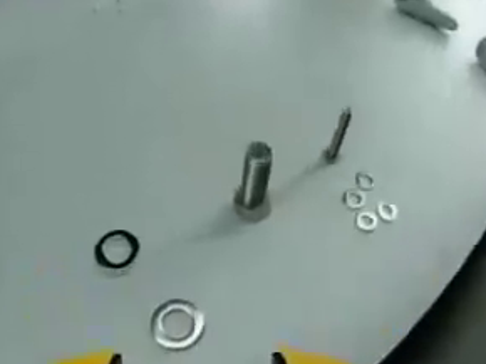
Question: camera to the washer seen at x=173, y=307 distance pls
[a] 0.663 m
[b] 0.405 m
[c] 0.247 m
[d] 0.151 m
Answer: c

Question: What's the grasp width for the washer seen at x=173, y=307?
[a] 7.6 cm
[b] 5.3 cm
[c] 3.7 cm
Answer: c

